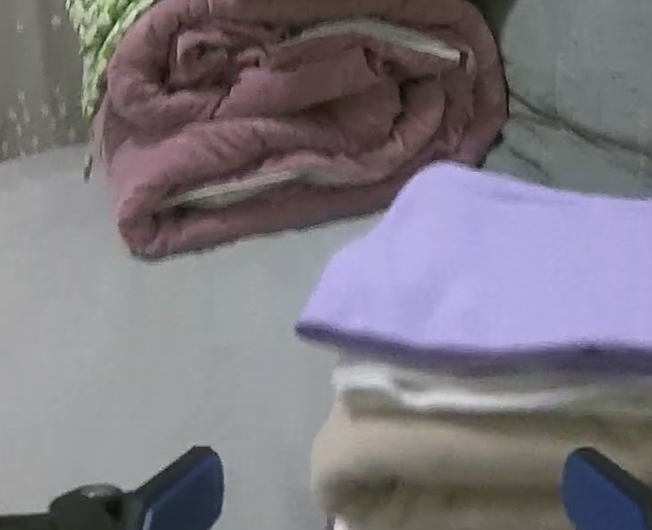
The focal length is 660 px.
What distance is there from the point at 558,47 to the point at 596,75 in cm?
7.5

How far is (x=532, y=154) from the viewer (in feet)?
2.428

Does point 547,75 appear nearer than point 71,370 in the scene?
No

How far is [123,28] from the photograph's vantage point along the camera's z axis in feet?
2.340

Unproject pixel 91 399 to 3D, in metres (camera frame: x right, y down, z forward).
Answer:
(-0.171, 0.094, 0.452)

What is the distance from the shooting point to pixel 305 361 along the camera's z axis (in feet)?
1.585

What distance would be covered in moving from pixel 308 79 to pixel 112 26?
0.811 feet

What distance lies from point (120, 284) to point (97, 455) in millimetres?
272

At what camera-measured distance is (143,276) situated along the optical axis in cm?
65.4

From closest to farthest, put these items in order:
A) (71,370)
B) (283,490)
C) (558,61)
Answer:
(283,490) < (71,370) < (558,61)

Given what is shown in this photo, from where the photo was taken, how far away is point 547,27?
709 mm

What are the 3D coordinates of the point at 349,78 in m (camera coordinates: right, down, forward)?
(0.025, -0.221, 0.765)

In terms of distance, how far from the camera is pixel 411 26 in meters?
0.778

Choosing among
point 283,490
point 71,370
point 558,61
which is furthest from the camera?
point 558,61

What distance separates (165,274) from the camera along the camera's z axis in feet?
2.156

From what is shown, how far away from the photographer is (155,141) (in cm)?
73.6

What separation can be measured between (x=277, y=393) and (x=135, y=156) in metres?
0.389

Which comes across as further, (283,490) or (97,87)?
(97,87)

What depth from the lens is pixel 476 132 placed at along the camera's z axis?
2.730ft

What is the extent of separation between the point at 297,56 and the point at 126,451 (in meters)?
0.508

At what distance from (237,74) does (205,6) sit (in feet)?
0.292

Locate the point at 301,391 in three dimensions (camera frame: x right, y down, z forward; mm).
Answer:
(-17, 86, 449)

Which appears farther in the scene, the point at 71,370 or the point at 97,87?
the point at 97,87
